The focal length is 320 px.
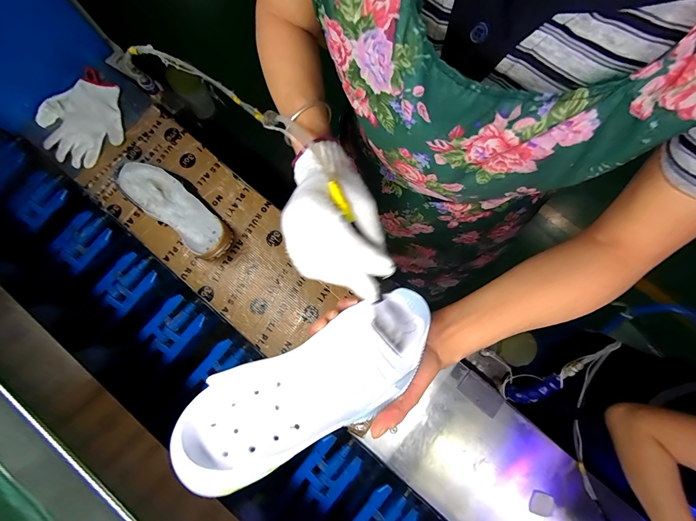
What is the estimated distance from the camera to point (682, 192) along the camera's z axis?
228mm

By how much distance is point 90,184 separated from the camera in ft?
2.212

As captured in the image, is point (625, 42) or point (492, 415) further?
point (492, 415)

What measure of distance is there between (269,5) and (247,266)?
1.424 feet

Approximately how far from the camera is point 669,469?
0.487 m

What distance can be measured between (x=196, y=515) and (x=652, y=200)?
79.3 cm

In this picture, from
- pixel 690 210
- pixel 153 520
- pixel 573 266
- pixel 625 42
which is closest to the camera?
pixel 625 42

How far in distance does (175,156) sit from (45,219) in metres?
0.346

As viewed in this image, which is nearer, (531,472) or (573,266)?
(573,266)

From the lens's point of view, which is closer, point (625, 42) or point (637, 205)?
point (625, 42)

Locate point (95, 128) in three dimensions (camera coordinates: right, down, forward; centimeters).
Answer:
(-55.2, -28.9, 69.3)

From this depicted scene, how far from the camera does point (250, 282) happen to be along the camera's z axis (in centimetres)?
64.2

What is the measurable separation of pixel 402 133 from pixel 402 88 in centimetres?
3.4

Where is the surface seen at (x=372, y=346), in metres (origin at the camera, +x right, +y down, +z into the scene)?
(0.024, 0.085, 0.312)

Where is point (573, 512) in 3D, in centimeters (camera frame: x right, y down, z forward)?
(41.4, 46.3, 58.2)

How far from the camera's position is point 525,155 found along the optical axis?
22.6 cm

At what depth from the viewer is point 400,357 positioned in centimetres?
30.3

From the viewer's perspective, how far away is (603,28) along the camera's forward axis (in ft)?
0.552

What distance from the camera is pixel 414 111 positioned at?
21.7cm

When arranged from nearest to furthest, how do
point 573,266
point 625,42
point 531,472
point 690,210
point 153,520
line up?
point 625,42 < point 690,210 < point 573,266 < point 153,520 < point 531,472

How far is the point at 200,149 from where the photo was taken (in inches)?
27.31

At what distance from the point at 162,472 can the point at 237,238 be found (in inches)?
17.46

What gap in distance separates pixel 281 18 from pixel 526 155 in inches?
11.70
